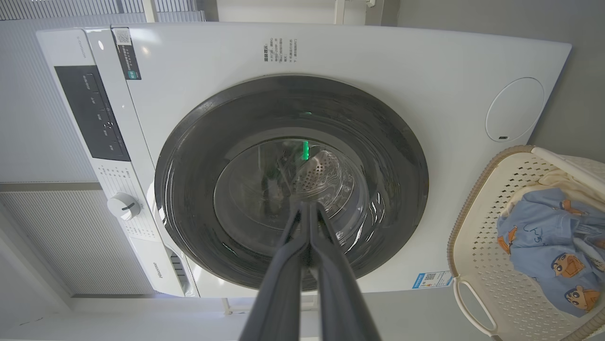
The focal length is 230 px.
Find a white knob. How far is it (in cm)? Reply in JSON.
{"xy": [123, 205], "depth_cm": 40.2}
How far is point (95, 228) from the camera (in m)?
1.22
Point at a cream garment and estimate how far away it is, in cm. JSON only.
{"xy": [555, 179], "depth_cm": 33.1}
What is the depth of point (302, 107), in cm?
30.8
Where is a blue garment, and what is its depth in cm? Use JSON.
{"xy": [551, 231], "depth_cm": 29.1}
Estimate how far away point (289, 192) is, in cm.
48.1
